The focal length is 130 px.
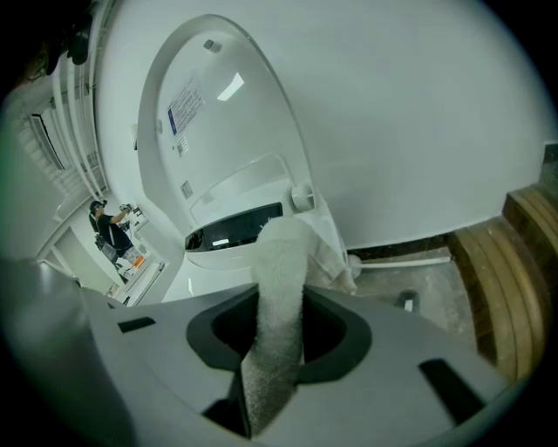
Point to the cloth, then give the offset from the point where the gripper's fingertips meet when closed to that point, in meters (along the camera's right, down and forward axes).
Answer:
[282,271], offset (0.008, -0.018, -0.017)

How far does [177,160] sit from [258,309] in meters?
0.379

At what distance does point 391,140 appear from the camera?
0.823ft

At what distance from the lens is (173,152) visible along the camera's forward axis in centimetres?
26.2

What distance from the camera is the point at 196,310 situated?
0.171ft

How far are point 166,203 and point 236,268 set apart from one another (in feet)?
1.029

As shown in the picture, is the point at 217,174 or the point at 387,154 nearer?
the point at 217,174

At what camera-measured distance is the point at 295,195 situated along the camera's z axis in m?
0.166

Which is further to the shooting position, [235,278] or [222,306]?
[235,278]

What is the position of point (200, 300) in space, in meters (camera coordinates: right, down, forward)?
(-0.047, 0.046, 0.063)

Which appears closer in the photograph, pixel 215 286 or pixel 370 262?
pixel 215 286

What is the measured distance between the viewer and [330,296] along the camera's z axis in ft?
0.254

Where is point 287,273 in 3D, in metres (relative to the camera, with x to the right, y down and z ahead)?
(0.004, 0.037, 0.089)

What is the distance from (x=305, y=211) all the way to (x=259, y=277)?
106mm

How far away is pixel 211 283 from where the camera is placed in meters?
0.212

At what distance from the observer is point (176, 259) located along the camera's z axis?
2.596 feet

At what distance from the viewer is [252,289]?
0.282 feet

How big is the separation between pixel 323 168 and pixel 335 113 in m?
0.153
